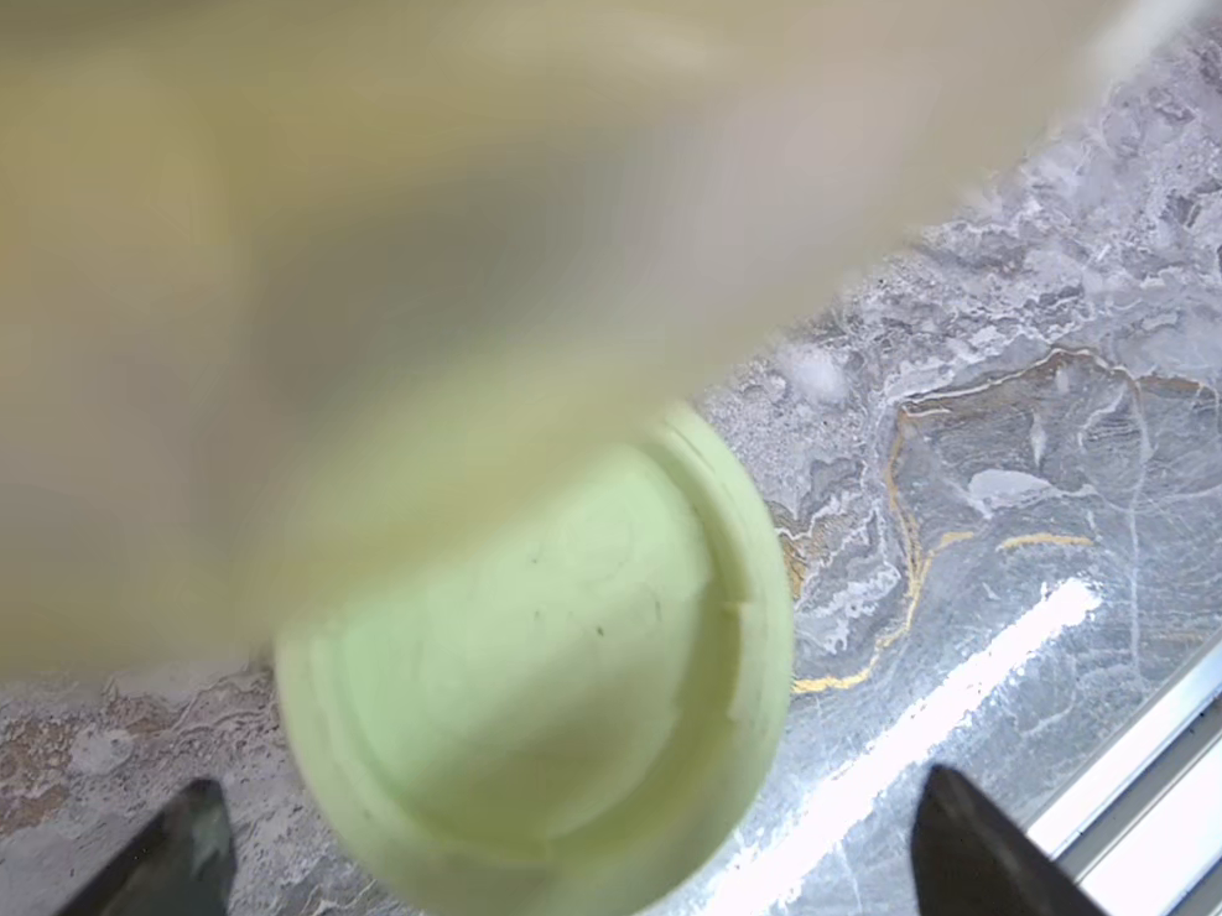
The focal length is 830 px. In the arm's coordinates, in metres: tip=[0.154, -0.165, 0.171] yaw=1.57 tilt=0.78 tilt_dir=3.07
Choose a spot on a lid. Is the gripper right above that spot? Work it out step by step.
Lid: pixel (531, 707)
Spot straight below the gripper: (563, 764)
Gap right in the picture ≈ -0.005 m
Gap up in the picture ≈ 0.008 m
Picture right, in the arm's axes = (cos(yaw), sin(yaw)) = (cos(1.57), sin(1.57)) = (0.001, 1.000)
Picture up, in the arm's axes = (-sin(yaw), cos(yaw)) = (-1.000, 0.001)
Move = gap right · picture right + gap up · picture up = -0.005 · (0.001, 1.000) + 0.008 · (-1.000, 0.001) = (-0.008, -0.005) m
New position = tip + move = (0.154, -0.165) + (-0.008, -0.005) = (0.146, -0.170) m
Distance to move = √((-0.008)² + (-0.005)²) = 0.009 m
Lined up (within 0.02 m)? 0.009 < 0.02, so yes
